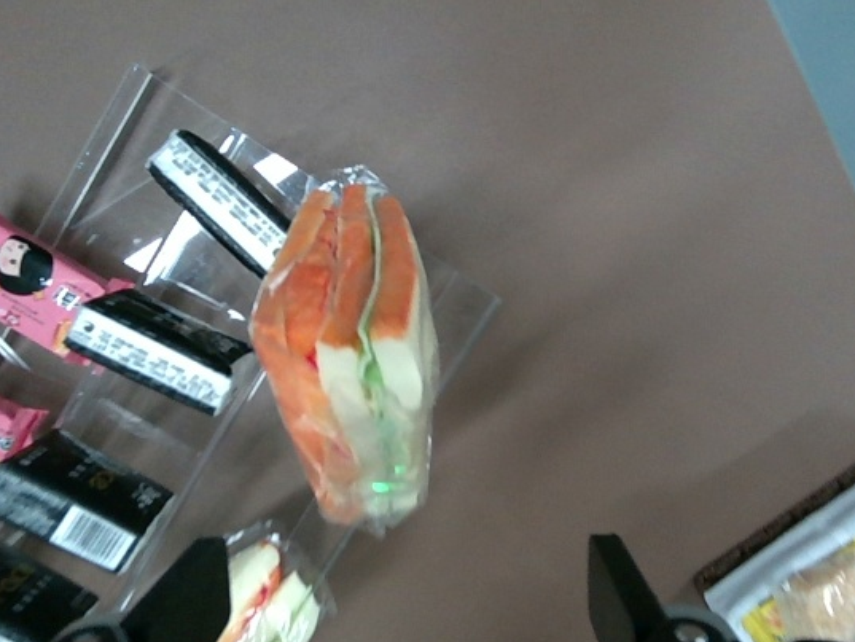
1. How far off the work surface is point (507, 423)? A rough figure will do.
0 mm
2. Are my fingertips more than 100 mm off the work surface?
yep
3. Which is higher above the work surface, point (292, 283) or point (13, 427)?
point (292, 283)
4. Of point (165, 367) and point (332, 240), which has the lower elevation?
point (165, 367)
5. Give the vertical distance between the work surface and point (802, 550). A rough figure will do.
48 mm
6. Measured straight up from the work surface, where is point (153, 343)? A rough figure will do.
144 mm
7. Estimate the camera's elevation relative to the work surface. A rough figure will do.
428 mm
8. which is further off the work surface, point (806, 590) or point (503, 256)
point (806, 590)
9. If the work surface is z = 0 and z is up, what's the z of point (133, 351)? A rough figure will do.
145 mm
